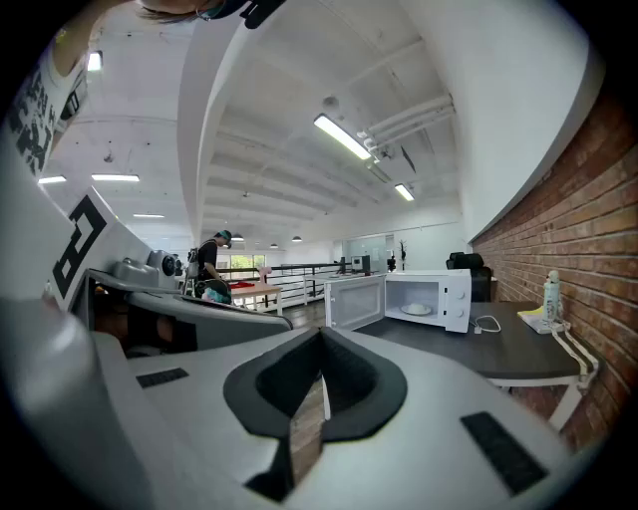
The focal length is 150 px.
| microwave visible | Yes |
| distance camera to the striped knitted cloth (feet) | Not in frame |
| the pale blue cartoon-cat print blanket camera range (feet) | No pale blue cartoon-cat print blanket in view |
